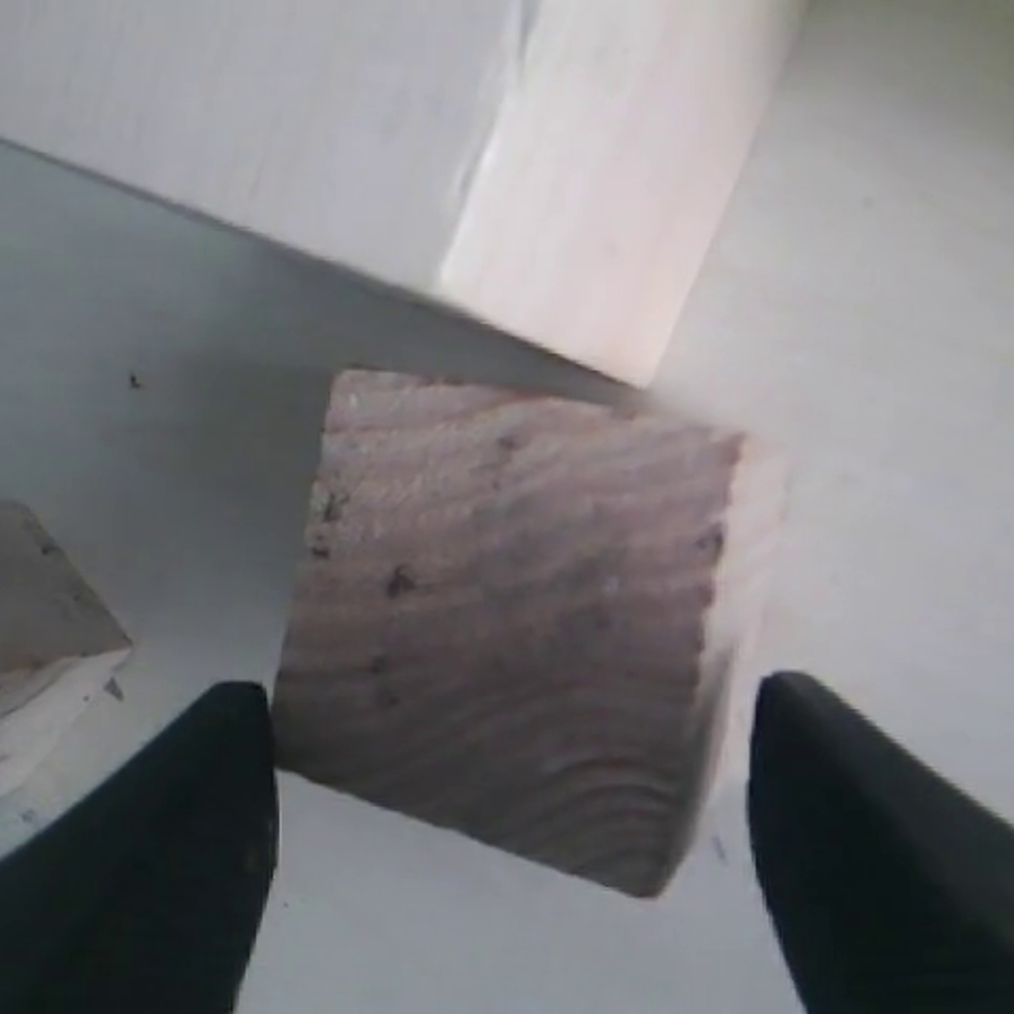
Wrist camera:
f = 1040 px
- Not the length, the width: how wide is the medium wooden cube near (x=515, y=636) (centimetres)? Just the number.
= 5.0
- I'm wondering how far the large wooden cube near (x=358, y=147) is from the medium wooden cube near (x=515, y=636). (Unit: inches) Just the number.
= 2.1
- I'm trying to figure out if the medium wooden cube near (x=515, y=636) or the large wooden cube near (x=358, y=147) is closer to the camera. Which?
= large wooden cube
